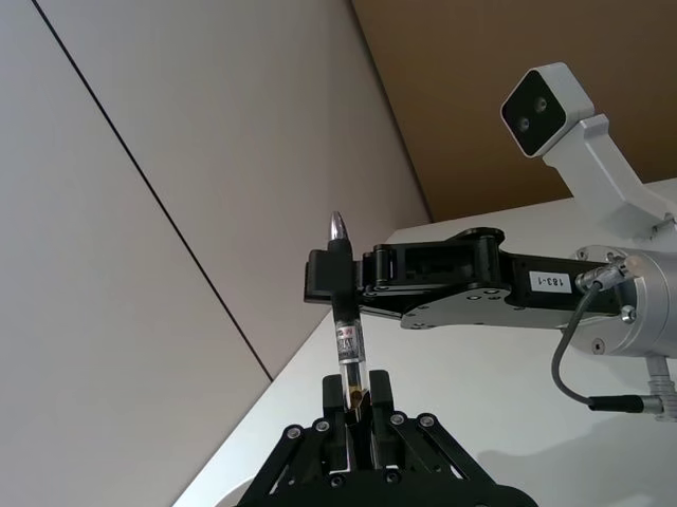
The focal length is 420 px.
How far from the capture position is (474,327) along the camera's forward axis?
1.613 feet

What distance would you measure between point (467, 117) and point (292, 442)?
738 millimetres

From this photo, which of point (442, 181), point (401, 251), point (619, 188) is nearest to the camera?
point (401, 251)

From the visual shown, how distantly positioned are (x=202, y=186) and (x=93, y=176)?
12.7 cm

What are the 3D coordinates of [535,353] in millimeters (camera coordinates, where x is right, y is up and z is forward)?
(195, -106, 414)

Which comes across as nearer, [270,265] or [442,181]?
[270,265]

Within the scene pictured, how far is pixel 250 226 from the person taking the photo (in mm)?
571

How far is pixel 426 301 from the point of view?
186 mm

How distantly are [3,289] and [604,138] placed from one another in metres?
0.47

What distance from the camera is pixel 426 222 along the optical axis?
984 mm

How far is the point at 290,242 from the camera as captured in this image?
627 mm

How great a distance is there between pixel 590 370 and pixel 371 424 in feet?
0.97

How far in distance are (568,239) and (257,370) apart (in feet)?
1.52

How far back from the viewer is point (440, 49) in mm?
730

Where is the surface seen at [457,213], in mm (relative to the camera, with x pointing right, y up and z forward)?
(250, 72, 893)

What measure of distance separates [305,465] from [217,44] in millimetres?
559

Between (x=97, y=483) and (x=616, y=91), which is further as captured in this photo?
(x=616, y=91)

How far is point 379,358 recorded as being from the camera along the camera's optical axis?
20.38 inches

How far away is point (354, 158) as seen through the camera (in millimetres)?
779

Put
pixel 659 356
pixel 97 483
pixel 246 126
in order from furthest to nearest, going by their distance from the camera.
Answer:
1. pixel 246 126
2. pixel 97 483
3. pixel 659 356

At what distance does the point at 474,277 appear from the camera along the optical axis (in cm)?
17.0

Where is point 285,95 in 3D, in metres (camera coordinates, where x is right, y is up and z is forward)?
(-0.087, 0.237, 0.648)

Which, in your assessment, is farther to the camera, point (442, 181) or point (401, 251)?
point (442, 181)
